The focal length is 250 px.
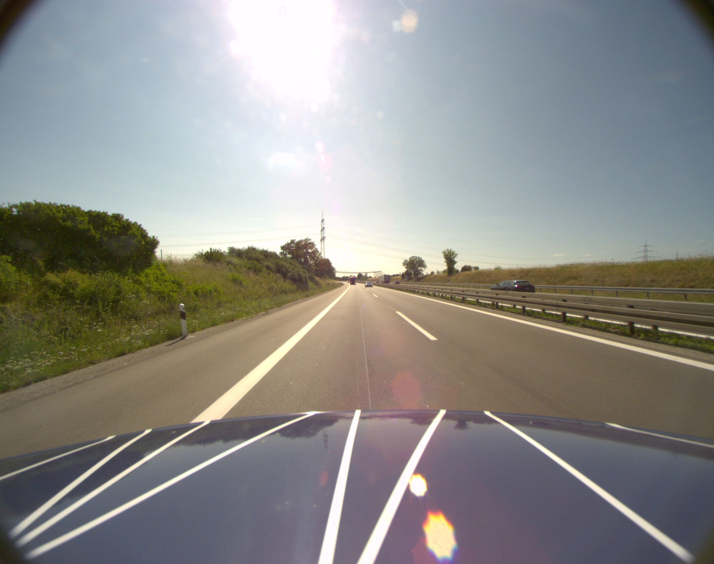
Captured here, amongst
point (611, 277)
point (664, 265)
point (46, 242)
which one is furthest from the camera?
point (611, 277)

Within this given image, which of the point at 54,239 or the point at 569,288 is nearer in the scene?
the point at 54,239

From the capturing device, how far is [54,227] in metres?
9.66

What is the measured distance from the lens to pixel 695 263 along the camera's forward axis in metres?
19.7

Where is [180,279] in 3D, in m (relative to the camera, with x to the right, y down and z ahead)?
(-10.55, -0.34, 14.91)

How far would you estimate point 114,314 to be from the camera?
29.1ft

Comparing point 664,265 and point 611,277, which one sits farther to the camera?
point 611,277

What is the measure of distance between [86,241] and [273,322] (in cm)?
871

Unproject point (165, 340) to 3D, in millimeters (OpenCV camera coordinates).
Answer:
(-6010, 1723, 7810)

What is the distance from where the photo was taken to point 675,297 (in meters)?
17.5

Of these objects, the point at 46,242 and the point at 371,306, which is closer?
the point at 46,242

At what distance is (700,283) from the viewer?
17.3 metres

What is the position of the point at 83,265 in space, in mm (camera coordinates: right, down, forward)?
(-11234, -806, 10257)

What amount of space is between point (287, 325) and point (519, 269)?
43907 mm

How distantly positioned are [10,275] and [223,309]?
299 inches

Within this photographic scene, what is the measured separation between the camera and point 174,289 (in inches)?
498

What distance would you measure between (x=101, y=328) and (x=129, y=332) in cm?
78

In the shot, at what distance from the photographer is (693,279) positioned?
1789 centimetres

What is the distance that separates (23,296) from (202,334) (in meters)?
4.77

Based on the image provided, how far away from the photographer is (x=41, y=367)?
5562 millimetres

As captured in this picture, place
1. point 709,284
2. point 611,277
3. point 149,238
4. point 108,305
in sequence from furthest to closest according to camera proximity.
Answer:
1. point 611,277
2. point 709,284
3. point 149,238
4. point 108,305

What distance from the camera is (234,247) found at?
31.4 meters

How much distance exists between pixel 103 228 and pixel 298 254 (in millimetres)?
38389
